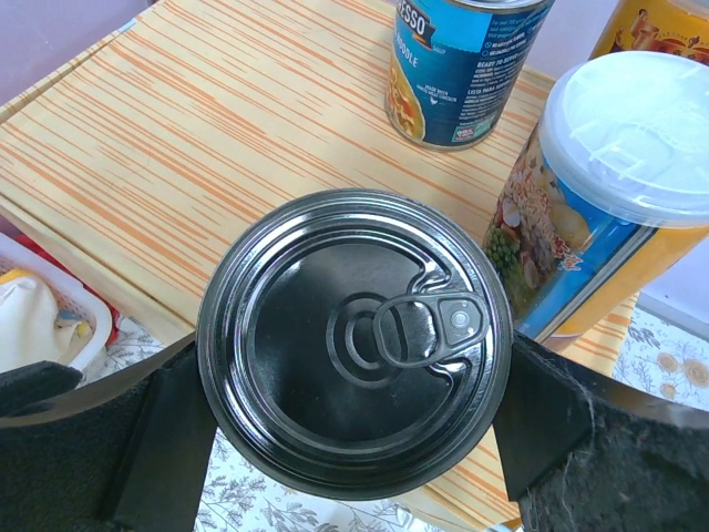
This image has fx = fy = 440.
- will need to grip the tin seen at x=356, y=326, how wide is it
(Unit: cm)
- 7.5 centimeters wide.
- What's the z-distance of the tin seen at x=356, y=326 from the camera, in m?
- About 0.109 meters from the camera.
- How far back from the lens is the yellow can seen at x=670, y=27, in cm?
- It's roughly 17.6 centimeters from the lens.
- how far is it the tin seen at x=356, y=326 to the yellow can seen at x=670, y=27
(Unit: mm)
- Somewhere around 184 millimeters.
